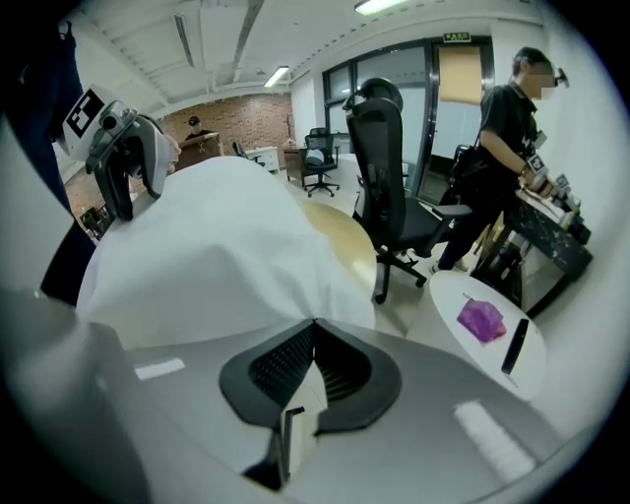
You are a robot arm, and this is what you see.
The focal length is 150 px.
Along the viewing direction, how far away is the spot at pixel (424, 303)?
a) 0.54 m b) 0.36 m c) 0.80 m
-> a) 0.54 m
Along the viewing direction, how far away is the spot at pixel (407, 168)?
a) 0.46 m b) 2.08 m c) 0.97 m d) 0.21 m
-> b) 2.08 m
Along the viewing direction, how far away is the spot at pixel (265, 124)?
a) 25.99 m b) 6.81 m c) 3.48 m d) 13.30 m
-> c) 3.48 m
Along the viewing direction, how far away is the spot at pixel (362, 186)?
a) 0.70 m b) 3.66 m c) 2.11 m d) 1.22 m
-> a) 0.70 m
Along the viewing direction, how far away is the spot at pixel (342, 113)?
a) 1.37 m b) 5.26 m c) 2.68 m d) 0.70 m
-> c) 2.68 m
